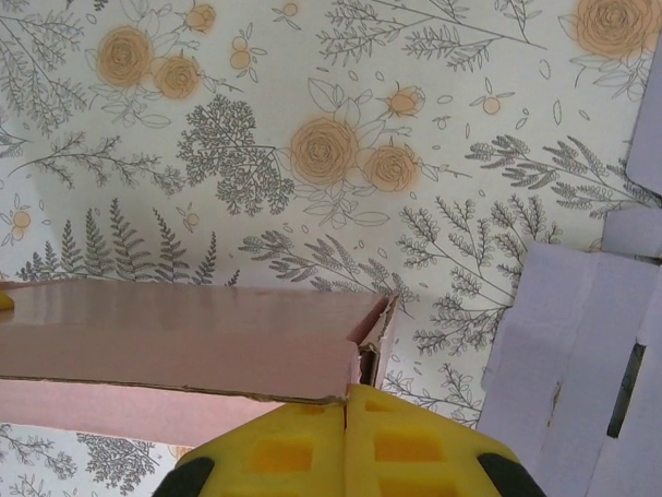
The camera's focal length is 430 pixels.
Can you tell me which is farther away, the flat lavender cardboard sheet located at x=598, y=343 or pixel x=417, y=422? Probably the flat lavender cardboard sheet located at x=598, y=343.
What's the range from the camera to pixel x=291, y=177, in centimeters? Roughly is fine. Depth: 25 centimeters.
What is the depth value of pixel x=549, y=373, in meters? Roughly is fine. About 0.21 meters.
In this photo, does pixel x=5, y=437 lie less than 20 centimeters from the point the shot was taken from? No.
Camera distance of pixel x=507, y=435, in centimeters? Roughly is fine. I'd say 23 centimeters.
